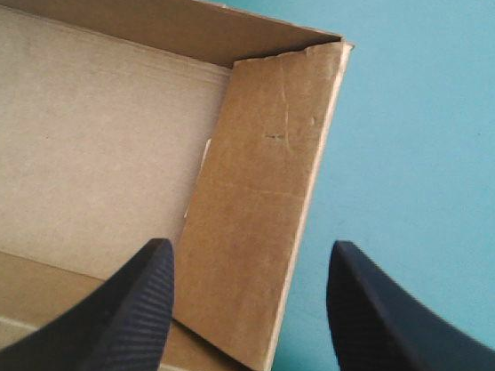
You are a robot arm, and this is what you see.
Identify whether the end effector should move up or down in the wrist image to point at the cut brown cardboard box at (101, 78).
Answer: up
Give the lateral move that would center the gripper on the cut brown cardboard box at (101, 78).
Answer: left by 4.3 inches
How far forward of the tool tip is the cut brown cardboard box at (101, 78), along the tool axis?
Answer: around 8.8 inches
